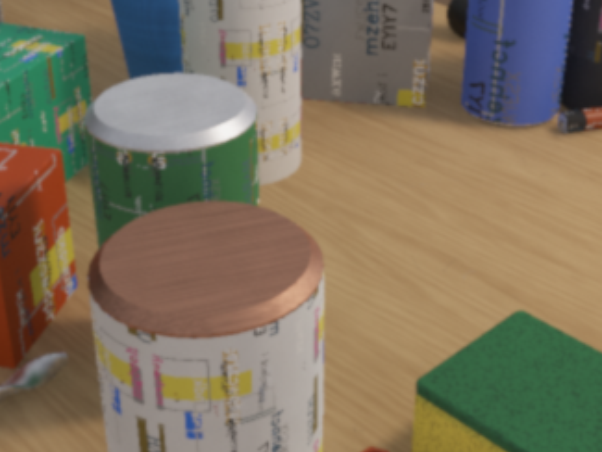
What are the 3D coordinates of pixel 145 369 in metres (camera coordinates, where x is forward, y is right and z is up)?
(0.305, -0.045, -0.042)

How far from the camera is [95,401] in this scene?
0.431 m

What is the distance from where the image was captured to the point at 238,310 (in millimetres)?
297

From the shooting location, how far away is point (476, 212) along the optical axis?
1.834ft

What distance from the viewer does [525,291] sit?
0.493 meters

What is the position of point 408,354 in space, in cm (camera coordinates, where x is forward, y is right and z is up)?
(45.3, 4.8, -5.7)

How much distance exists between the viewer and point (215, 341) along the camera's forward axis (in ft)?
0.968

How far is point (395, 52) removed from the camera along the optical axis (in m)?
0.660

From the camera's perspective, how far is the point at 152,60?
643 mm

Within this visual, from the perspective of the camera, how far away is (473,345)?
0.393 meters

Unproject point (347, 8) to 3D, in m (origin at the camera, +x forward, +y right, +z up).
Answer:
(0.649, 0.030, 0.142)

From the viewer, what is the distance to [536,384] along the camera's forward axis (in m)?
0.373
